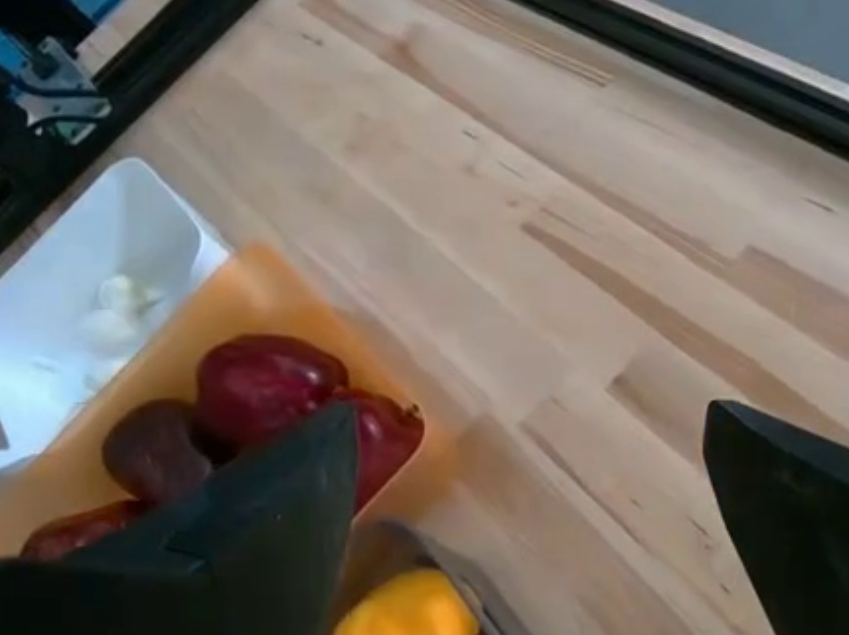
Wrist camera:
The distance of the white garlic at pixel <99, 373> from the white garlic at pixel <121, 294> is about 62 mm.
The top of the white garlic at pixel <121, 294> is 31 mm above the tabletop.
